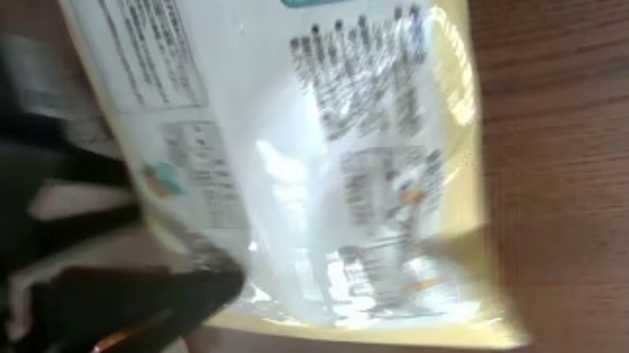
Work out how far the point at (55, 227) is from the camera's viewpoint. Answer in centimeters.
22.7 centimetres.
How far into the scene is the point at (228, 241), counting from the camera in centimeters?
21.3 centimetres.
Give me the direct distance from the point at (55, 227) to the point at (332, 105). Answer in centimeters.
11.7 centimetres.
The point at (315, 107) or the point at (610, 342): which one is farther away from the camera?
The point at (610, 342).
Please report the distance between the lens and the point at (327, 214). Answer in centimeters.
19.6 centimetres.
